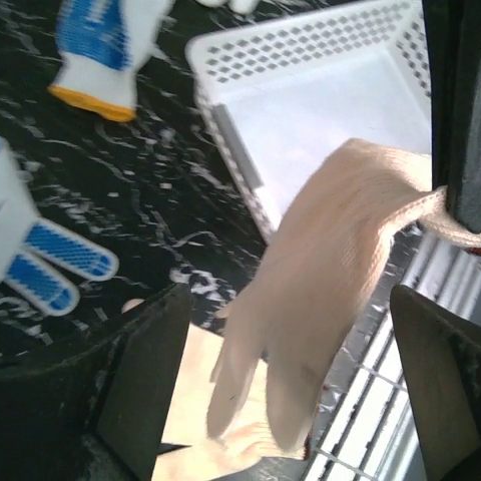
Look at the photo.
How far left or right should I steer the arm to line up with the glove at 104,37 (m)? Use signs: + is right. -0.19
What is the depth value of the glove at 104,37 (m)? 0.40
